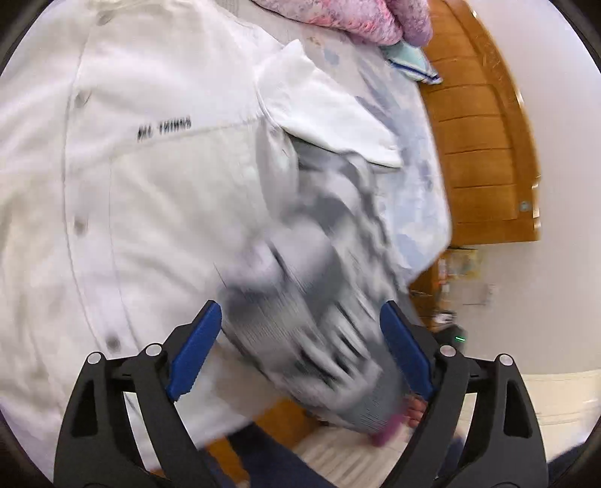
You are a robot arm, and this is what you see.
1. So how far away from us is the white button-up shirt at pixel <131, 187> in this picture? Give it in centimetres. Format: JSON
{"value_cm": 15.1}
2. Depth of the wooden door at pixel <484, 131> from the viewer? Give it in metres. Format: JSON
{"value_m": 0.725}
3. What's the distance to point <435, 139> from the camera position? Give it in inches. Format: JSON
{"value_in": 35.4}
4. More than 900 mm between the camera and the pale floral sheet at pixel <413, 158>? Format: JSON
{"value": false}
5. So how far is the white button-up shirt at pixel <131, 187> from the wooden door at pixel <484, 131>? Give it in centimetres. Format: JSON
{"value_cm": 124.7}
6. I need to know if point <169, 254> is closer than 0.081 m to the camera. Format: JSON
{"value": false}
